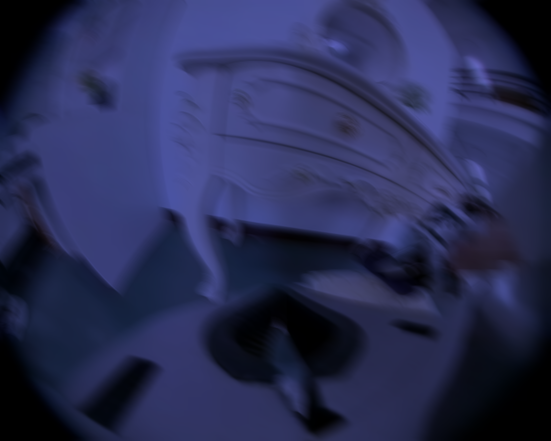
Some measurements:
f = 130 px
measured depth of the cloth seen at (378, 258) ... 236 mm.
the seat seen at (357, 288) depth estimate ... 205 mm.
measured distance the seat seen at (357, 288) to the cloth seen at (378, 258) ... 88 mm.
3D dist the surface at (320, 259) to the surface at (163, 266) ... 946 mm.
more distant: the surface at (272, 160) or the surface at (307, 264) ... The surface at (307, 264).
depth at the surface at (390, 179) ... 238 mm.
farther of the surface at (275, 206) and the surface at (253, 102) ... The surface at (275, 206).
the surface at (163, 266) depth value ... 533 mm.
